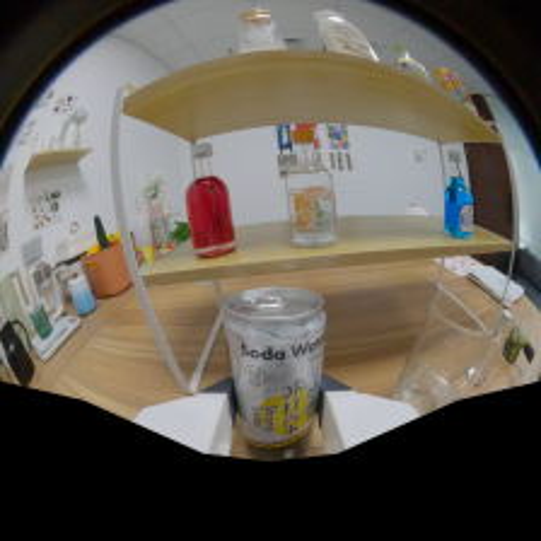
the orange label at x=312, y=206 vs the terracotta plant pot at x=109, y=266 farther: terracotta plant pot
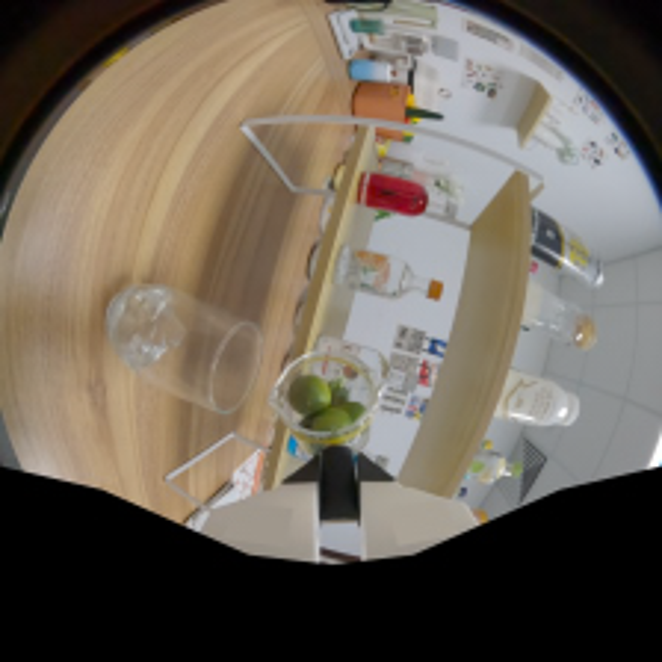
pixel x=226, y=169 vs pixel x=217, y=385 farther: pixel x=226, y=169
